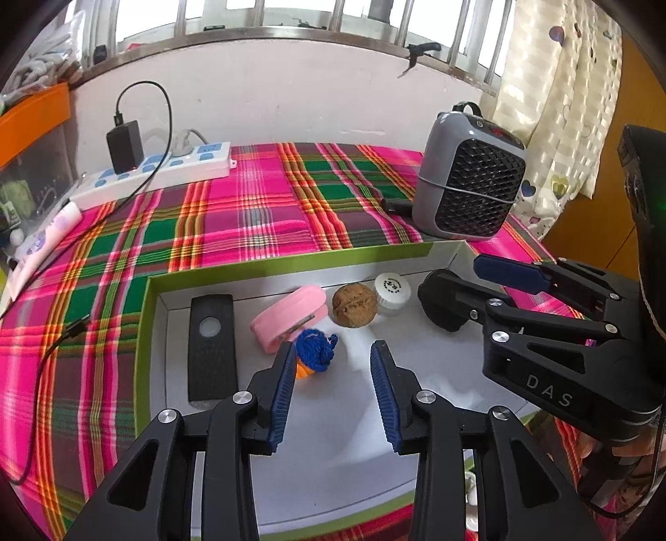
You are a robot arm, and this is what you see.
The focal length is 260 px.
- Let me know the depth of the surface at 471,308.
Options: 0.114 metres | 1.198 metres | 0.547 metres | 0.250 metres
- 0.114 metres
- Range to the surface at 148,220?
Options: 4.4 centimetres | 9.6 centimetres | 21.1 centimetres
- 21.1 centimetres
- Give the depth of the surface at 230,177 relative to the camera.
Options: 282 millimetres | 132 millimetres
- 282 millimetres
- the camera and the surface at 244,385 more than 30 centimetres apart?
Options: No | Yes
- No
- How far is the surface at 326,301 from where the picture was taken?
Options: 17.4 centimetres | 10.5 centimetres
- 17.4 centimetres
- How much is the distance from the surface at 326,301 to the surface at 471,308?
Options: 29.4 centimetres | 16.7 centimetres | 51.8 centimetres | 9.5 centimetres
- 9.5 centimetres
